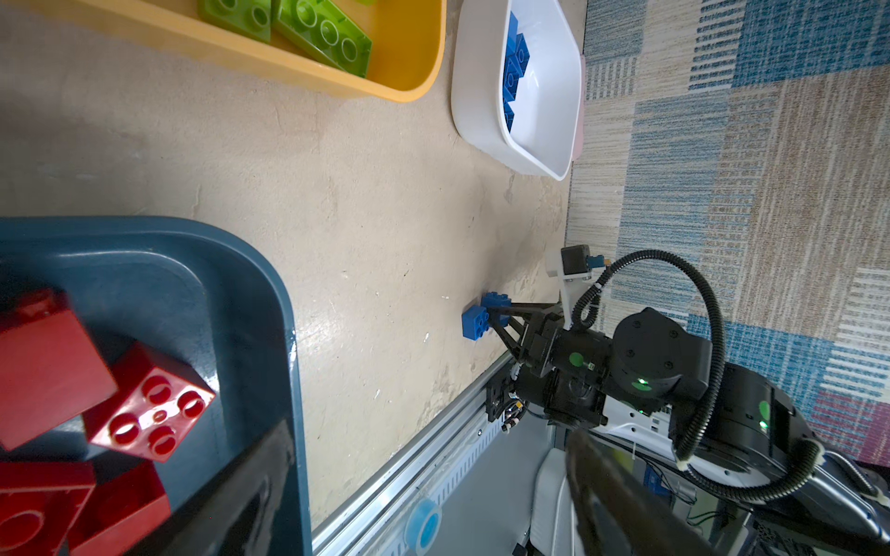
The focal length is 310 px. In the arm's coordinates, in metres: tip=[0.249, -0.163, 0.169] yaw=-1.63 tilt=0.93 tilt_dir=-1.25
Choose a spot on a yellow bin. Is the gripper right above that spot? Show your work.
Yellow bin: pixel (403, 26)
Where the gripper would land: (287, 360)
Error right in the image: about 0.107 m
Error up in the image: about 0.187 m
Image right, in the arm's axes = (cos(yaw), sin(yaw)) = (cos(-1.63), sin(-1.63)) = (-0.059, -0.998)
Image up, in the arm's axes = (-sin(yaw), cos(yaw)) = (0.998, -0.059)
Move = error right * image right + error up * image up = 0.107 * (-0.059, -0.998) + 0.187 * (0.998, -0.059) = (0.180, -0.118) m
Target = tip + move = (0.249, -0.163) + (0.180, -0.118) = (0.429, -0.281) m
Distance to move = sqrt(0.180^2 + (-0.118)^2) = 0.215 m
Lined up (within 0.02 m)? 0.215 >= 0.02, so no
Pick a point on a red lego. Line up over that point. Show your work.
Red lego: pixel (140, 423)
Where the gripper would land: (287, 360)
Error right in the image: about -0.051 m
Error up in the image: about -0.016 m
Image right, in the arm's axes = (cos(yaw), sin(yaw)) = (cos(-1.63), sin(-1.63)) = (-0.059, -0.998)
Image up, in the arm's axes = (-sin(yaw), cos(yaw)) = (0.998, -0.059)
Move = error right * image right + error up * image up = -0.051 * (-0.059, -0.998) + (-0.016) * (0.998, -0.059) = (-0.013, 0.052) m
Target = tip + move = (0.249, -0.163) + (-0.013, 0.052) = (0.236, -0.111) m
Distance to move = sqrt((-0.013)^2 + 0.052^2) = 0.054 m
Already lined up (within 0.02 m)? 0.054 >= 0.02, so no
